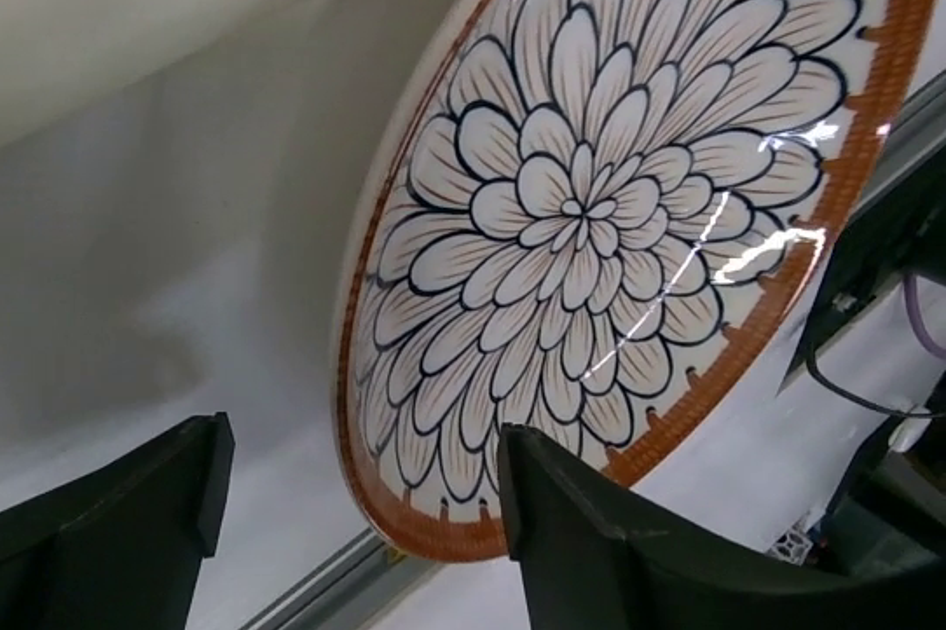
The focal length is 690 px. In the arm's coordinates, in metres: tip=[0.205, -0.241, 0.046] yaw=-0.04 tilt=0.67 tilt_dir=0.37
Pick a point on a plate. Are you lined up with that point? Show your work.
Plate: at (597, 232)
Spot straight below the gripper: (289, 366)
Offset right in the image: about 0.104 m
Offset up in the image: about 0.011 m
Image right, in the arm's axes = (cos(yaw), sin(yaw)) = (cos(-0.04), sin(-0.04)) = (0.999, -0.040)
Image up, in the arm's axes = (-sin(yaw), cos(yaw)) = (0.040, 0.999)
Move = offset right * image right + offset up * image up = 0.104 * (0.999, -0.040) + 0.011 * (0.040, 0.999) = (0.104, 0.007) m
Goal = tip + move = (0.205, -0.241) + (0.104, 0.007) = (0.309, -0.234) m
Distance to move = sqrt(0.104^2 + 0.007^2) = 0.104 m
Lined up (within 0.02 m)? 0.104 >= 0.02, so no
